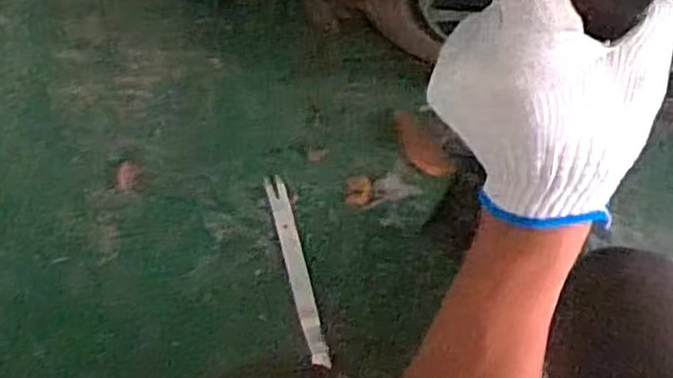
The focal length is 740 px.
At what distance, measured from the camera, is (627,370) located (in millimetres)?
620

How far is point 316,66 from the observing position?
84.5 cm

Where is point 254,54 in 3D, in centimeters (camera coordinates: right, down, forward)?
(-9.5, -15.5, 85.8)

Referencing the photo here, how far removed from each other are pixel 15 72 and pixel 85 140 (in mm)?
144

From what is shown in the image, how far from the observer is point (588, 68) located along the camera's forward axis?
1.003ft

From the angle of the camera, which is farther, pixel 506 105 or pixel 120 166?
pixel 120 166

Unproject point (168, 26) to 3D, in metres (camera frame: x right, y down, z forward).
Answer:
(-0.198, -0.192, 0.874)

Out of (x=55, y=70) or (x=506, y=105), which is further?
(x=55, y=70)

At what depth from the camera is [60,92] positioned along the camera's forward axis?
0.88 m

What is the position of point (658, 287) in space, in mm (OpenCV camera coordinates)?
(275, 84, 628)

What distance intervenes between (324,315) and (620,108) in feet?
1.88

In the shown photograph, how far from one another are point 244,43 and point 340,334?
35.3cm

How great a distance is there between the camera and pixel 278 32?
0.85 meters

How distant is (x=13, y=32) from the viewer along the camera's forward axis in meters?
0.93

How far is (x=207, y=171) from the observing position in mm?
874

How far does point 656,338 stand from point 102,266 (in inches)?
24.21

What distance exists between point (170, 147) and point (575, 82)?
2.141 ft

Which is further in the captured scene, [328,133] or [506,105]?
[328,133]

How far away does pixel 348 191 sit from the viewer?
2.782 feet

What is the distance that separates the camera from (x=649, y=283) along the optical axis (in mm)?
635

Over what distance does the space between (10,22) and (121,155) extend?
22.4cm
